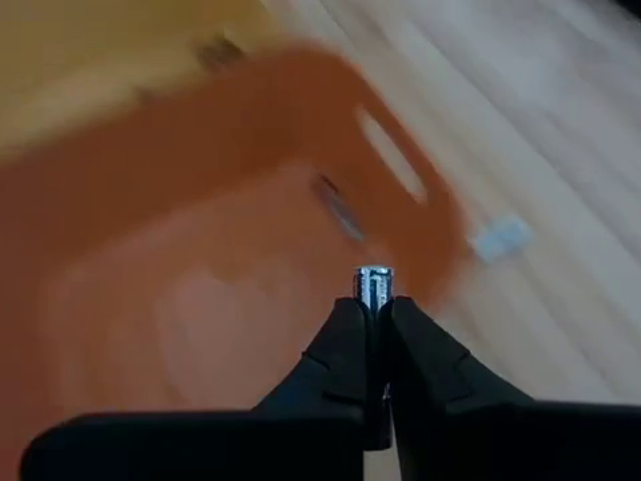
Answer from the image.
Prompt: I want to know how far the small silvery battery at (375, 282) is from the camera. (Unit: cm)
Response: 9.7

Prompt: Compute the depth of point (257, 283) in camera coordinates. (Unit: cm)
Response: 23.3

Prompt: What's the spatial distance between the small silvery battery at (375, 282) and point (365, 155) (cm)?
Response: 12.6

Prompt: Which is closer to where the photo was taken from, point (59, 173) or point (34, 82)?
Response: point (59, 173)

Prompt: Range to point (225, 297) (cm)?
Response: 23.1

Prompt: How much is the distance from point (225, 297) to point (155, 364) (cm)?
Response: 4.7

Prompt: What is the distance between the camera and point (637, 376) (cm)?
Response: 19.4

